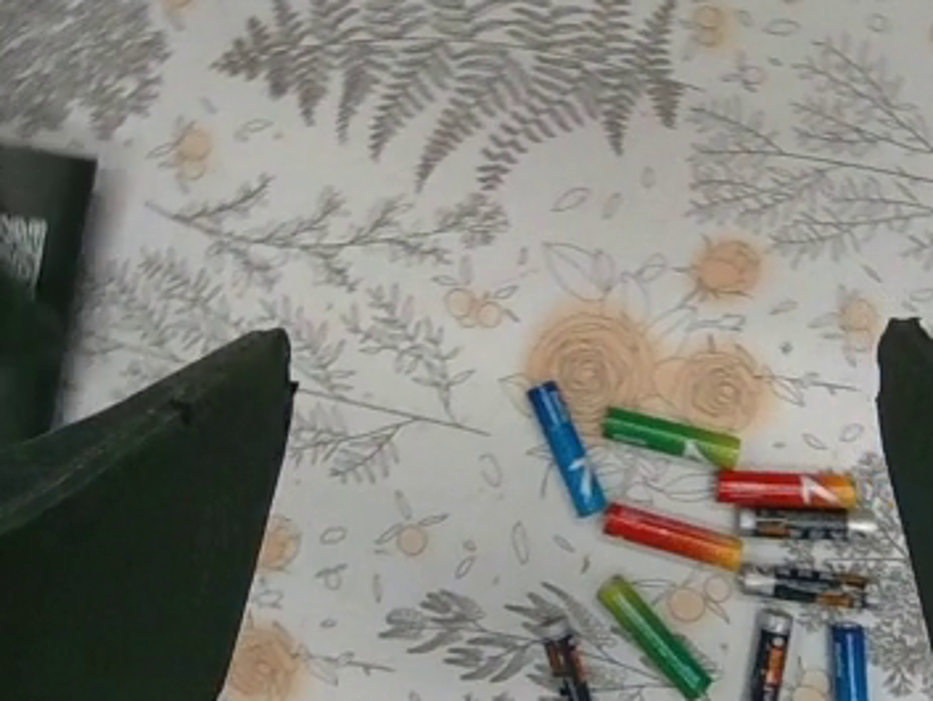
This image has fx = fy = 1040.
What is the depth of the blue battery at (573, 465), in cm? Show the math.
True span ≈ 4.2 cm
Endpoints: (540, 385), (593, 511)
Apparent span = √((593 - 540)² + (511 - 385)²) = 137 px
Depth = focal length × true span / apparent span = 1040 × 4.2 / 137 = 31.9 cm
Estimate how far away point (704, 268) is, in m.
0.337
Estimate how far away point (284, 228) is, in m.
0.344
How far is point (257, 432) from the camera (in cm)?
13.5
